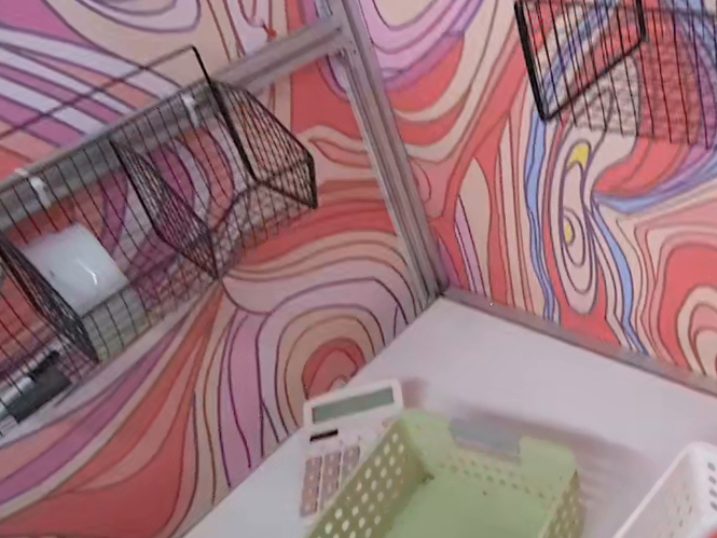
[request] What's the camera's distance to point (445, 456)?
a: 0.21 meters b: 0.40 meters c: 0.11 meters d: 0.76 meters
[reply] d: 0.76 meters
[request] Depth reading at point (681, 196)?
a: 0.68 meters b: 1.43 meters c: 0.99 meters d: 2.07 meters
[reply] a: 0.68 meters
[request] How much distance separates the camera from point (675, 389)?
a: 0.45 meters b: 0.27 meters c: 0.75 meters d: 0.17 meters
[reply] c: 0.75 meters
[request] Which is farther from the spot the photo was taken from, point (341, 373) or point (152, 101)?
a: point (341, 373) b: point (152, 101)
[reply] a: point (341, 373)
[request] How far does point (323, 520) lie from the point of view of this shot?
a: 0.70 meters b: 2.63 meters c: 1.36 meters d: 0.36 meters
[reply] a: 0.70 meters
